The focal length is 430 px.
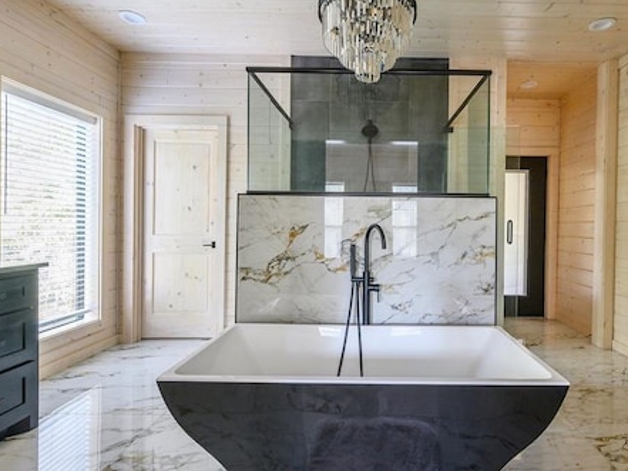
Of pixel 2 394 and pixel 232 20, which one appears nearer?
pixel 2 394

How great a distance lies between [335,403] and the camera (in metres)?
1.55

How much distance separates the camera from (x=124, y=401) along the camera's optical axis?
2.89 metres

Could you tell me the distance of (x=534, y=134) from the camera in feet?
15.8

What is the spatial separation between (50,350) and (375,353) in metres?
2.45

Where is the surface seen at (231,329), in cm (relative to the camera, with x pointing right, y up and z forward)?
(-45, -52, 250)

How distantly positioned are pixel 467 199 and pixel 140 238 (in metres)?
3.09

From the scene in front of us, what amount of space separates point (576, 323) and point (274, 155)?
12.0ft

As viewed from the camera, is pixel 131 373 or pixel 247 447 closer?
pixel 247 447

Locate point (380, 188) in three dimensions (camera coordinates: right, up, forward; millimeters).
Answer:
(464, 320, 2893)

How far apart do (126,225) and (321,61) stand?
2.35 meters

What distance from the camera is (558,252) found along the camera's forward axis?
4.74 m

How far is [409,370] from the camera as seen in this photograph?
7.93 ft

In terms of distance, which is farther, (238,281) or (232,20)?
(232,20)

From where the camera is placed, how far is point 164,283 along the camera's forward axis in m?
4.33

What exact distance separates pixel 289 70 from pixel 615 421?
3.09m

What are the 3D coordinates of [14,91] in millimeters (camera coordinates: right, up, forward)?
(-1969, 965, 3162)

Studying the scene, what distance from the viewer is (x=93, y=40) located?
3872 mm

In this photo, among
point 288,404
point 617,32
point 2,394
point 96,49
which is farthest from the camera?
point 96,49

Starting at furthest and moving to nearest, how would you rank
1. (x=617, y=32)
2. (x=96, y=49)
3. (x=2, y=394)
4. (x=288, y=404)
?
(x=96, y=49), (x=617, y=32), (x=2, y=394), (x=288, y=404)

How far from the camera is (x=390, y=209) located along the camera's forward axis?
262 centimetres

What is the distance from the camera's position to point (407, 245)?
2.60m

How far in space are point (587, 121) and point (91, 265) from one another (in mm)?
4899
